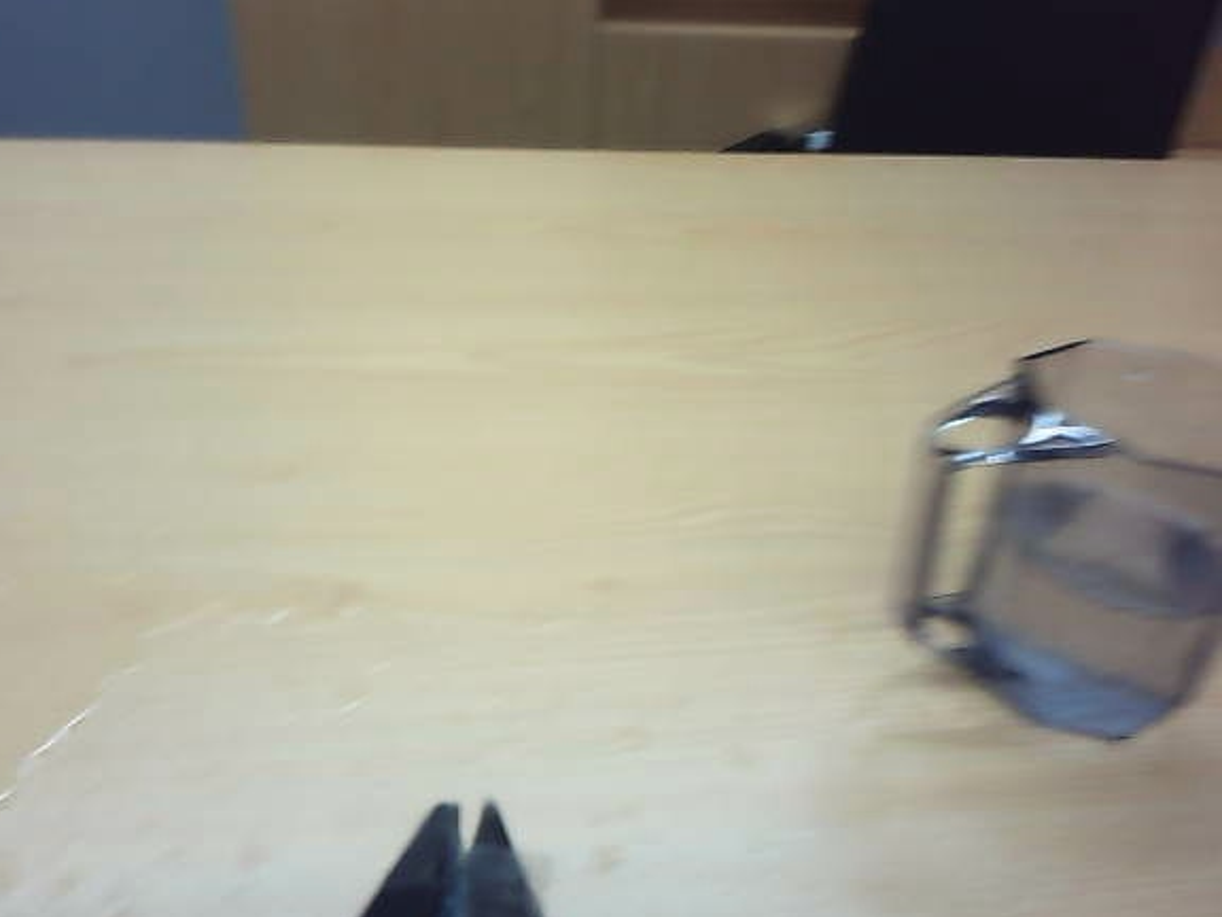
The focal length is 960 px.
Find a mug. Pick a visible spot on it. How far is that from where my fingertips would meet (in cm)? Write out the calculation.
Where the fingertips would meet: pixel (466, 843), depth ≈ 9.5 cm
Mug: pixel (1085, 561), depth ≈ 26.4 cm
Ahead = object depth - fingertip depth = 26.4 - 9.5 = 16.9 cm
Right of the fingertips ≈ 15.2 cm
Down from the fingertips ≈ -0.9 cm
Straight-line distance = √(ahead² + right² + down²) = √(16.9² + 15.2² + (-0.9)²) = 22.7 cm
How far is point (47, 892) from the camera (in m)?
0.24
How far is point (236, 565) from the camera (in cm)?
34.7
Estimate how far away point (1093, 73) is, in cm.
119.1
